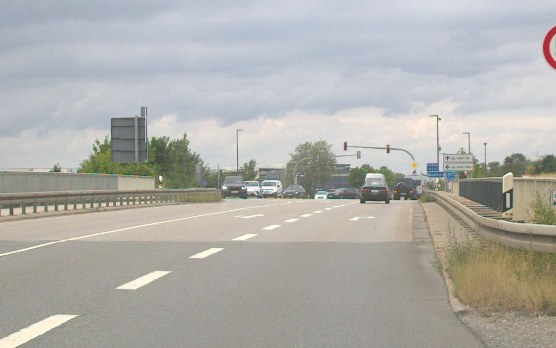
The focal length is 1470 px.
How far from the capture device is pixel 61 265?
20721 millimetres

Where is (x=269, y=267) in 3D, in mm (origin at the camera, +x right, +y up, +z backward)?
(-123, -1322, -20824)

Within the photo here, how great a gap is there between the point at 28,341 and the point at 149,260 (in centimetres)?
1007

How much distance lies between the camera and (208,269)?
20466mm

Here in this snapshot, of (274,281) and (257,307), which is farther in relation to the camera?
(274,281)

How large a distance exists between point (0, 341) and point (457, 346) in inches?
147

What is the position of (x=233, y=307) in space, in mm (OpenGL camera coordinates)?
(-450, -1354, -14941)

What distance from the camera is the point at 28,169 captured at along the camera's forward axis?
52.5 metres

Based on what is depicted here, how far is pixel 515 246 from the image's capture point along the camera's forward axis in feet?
59.5

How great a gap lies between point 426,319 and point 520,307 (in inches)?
39.5

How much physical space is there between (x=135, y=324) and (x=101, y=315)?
35.2 inches

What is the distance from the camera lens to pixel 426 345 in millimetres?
12078

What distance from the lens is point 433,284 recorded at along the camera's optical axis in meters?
18.0

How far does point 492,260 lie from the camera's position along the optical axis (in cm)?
1635

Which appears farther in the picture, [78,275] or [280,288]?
[78,275]

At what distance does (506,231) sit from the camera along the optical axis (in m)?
19.1

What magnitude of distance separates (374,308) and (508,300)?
4.45 feet

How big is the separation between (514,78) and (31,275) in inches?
260

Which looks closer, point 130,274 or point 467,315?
point 467,315

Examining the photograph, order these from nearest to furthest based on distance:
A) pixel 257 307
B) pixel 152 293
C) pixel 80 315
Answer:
pixel 80 315 < pixel 257 307 < pixel 152 293

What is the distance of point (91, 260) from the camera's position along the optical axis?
21.9 metres

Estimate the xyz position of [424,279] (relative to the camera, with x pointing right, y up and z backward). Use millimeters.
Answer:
(1870, -1345, -18868)

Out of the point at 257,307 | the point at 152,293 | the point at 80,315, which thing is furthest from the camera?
the point at 152,293
